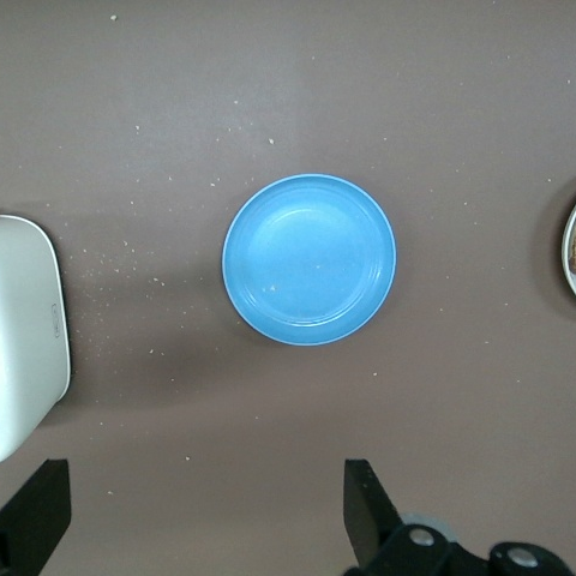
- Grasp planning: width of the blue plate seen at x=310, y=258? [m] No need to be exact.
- Approximately 0.20 m
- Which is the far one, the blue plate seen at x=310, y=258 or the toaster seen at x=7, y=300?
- The blue plate
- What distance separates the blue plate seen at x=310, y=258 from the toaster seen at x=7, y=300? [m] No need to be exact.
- Approximately 0.32 m
